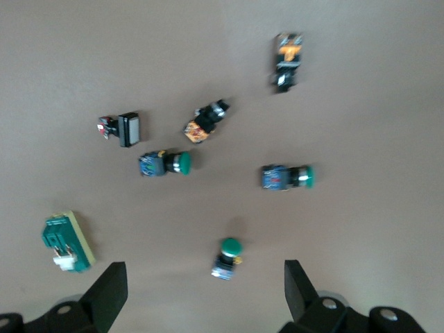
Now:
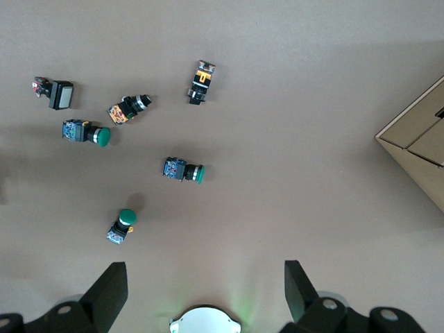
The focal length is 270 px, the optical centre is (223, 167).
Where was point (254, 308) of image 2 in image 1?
hidden
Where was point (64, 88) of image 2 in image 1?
[130, 120]
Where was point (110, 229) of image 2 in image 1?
[216, 265]
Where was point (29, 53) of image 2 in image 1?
[87, 95]
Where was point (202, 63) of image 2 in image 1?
[284, 36]
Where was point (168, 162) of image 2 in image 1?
[266, 173]
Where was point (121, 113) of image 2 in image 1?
[199, 130]
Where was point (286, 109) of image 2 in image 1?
[406, 59]
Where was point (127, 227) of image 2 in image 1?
[234, 258]
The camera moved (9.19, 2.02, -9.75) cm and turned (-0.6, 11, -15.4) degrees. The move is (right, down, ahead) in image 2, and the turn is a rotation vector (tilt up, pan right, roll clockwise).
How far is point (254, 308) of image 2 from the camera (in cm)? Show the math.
In image 1: hidden, so can't triangulate
Depth by eye ≈ 70.7 cm
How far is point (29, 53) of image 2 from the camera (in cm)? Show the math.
In image 1: (87, 95)
Lens distortion: small
Without the rotation = (87, 95) rotated by (0.6, -11, 15.4) degrees = (43, 38)
Disparity in y = 38 - 53 = -15 px
Pixels from centre = 38 - 167 = -129 px
Depth = (focal length × move down - pixels from centre × move ahead) / disparity = (270 × 2.02 - (-129) × (-9.75)) / (-15) = (545.4 - 1257.75) / (-15) = -712.35 / (-15) = 47.5 cm
